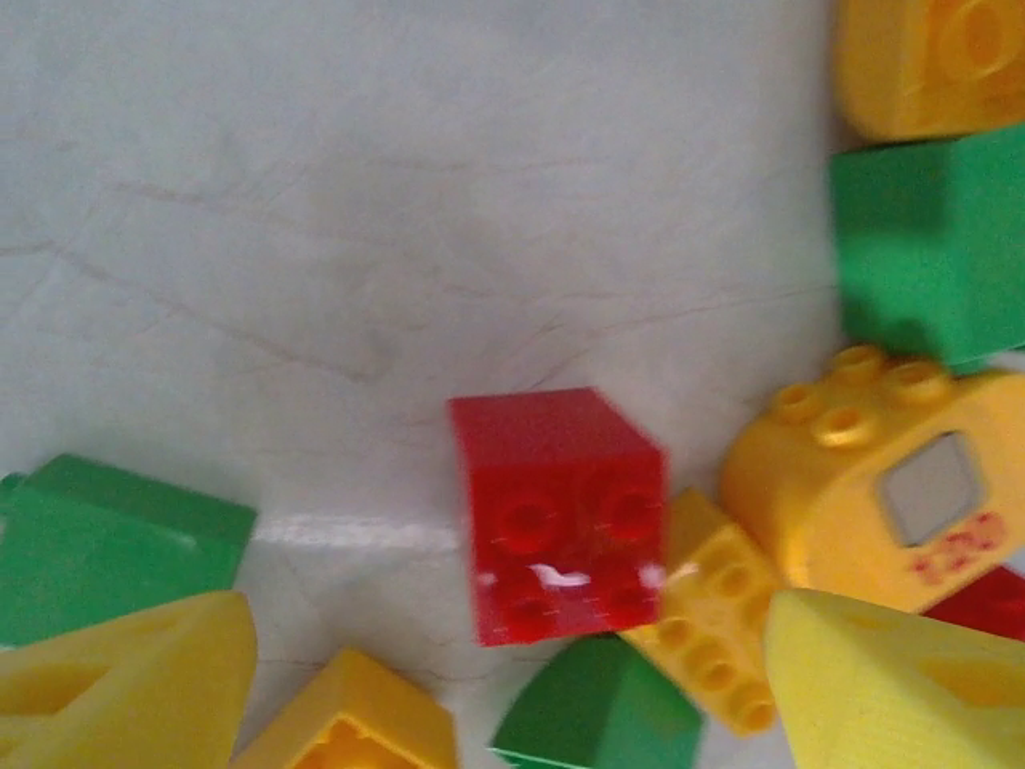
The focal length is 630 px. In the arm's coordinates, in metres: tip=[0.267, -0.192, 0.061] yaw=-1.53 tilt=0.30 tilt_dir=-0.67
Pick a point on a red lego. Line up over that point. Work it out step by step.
Red lego: pixel (564, 476)
Spot straight below the gripper: (501, 605)
Offset right in the picture ≈ 0.010 m
Offset up in the picture ≈ 0.020 m
Picture right, in the arm's axes = (cos(yaw), sin(yaw)) = (cos(-1.53), sin(-1.53)) = (0.041, -0.999)
Picture up, in the arm's axes = (-sin(yaw), cos(yaw)) = (0.999, 0.041)
Move = offset right · picture right + offset up · picture up = 0.010 · (0.041, -0.999) + 0.020 · (0.999, 0.041) = (0.020, -0.009) m
Goal = tip + move = (0.267, -0.192) + (0.020, -0.009) = (0.287, -0.201) m
Distance to move = √(0.020² + (-0.009)²) = 0.022 m
Lined up to begin with (within 0.02 m)? 0.022 ≥ 0.02, so no
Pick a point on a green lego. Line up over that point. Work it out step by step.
Green lego: pixel (101, 540)
Spot straight below the gripper: (501, 605)
Offset right in the picture ≈ -0.067 m
Offset up in the picture ≈ 0.004 m
Picture right, in the arm's axes = (cos(yaw), sin(yaw)) = (cos(-1.53), sin(-1.53)) = (0.041, -0.999)
Picture up, in the arm's axes = (-sin(yaw), cos(yaw)) = (0.999, 0.041)
Move = offset right · picture right + offset up · picture up = -0.067 · (0.041, -0.999) + 0.004 · (0.999, 0.041) = (0.001, 0.067) m
Goal = tip + move = (0.267, -0.192) + (0.001, 0.067) = (0.268, -0.125) m
Distance to move = √(0.001² + 0.067²) = 0.067 m
Lined up to begin with (within 0.02 m)? 0.067 ≥ 0.02, so no
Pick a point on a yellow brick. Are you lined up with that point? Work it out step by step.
Yellow brick: pixel (702, 641)
Spot straight below the gripper: (501, 605)
Offset right in the picture ≈ 0.047 m
Offset up in the picture ≈ -0.028 m
Picture right, in the arm's axes = (cos(yaw), sin(yaw)) = (cos(-1.53), sin(-1.53)) = (0.041, -0.999)
Picture up, in the arm's axes = (-sin(yaw), cos(yaw)) = (0.999, 0.041)
Move = offset right · picture right + offset up · picture up = 0.047 · (0.041, -0.999) + (-0.028) · (0.999, 0.041) = (-0.026, -0.048) m
Goal = tip + move = (0.267, -0.192) + (-0.026, -0.048) = (0.241, -0.240) m
Distance to move = √((-0.026)² + (-0.048)²) = 0.055 m
Lined up (within 0.02 m)? 0.055 ≥ 0.02, so no
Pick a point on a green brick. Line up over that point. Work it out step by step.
Green brick: pixel (931, 215)
Spot straight below the gripper: (501, 605)
Offset right in the picture ≈ 0.077 m
Offset up in the picture ≈ 0.059 m
Picture right, in the arm's axes = (cos(yaw), sin(yaw)) = (cos(-1.53), sin(-1.53)) = (0.041, -0.999)
Picture up, in the arm's axes = (-sin(yaw), cos(yaw)) = (0.999, 0.041)
Move = offset right · picture right + offset up · picture up = 0.077 · (0.041, -0.999) + 0.059 · (0.999, 0.041) = (0.062, -0.075) m
Goal = tip + move = (0.267, -0.192) + (0.062, -0.075) = (0.329, -0.267) m
Distance to move = √(0.062² + (-0.075)²) = 0.097 m
Lined up to begin with (within 0.02 m)? 0.097 ≥ 0.02, so no
